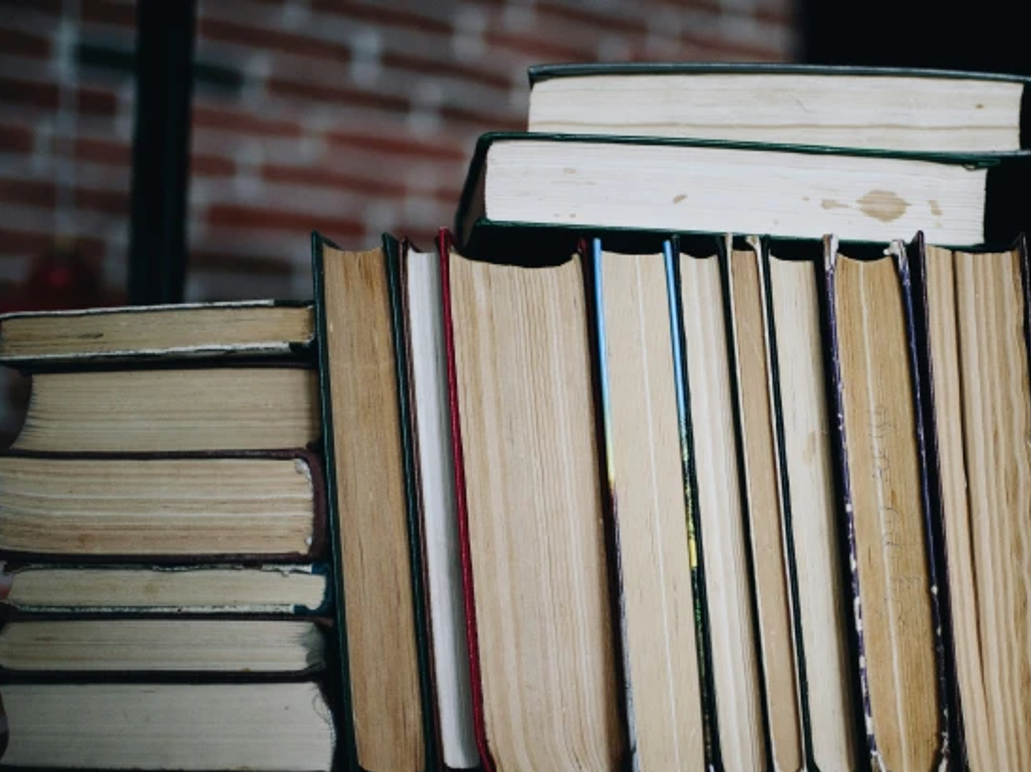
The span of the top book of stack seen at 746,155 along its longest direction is 21.5cm.
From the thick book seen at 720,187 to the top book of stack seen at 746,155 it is 1.6cm.
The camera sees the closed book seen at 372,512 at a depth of 47.6cm.
